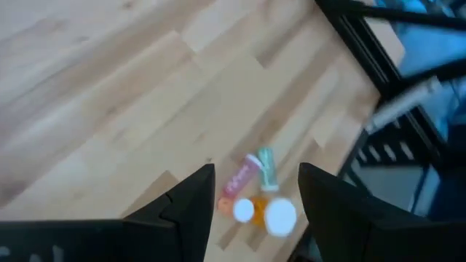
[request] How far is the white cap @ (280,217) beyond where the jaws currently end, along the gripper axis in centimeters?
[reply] Something like 13.9 cm.
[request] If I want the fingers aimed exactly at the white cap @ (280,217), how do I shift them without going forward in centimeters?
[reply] 4.5 cm to the right and 14.1 cm down, then it's aligned.
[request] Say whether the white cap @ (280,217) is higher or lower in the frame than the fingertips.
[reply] In the frame, the white cap @ (280,217) appears lower than the fingertips.
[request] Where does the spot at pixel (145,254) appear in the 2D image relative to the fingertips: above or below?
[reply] In the 2D image, the spot at pixel (145,254) is below the fingertips.
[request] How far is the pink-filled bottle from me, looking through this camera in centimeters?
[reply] Close to 33.6 cm.
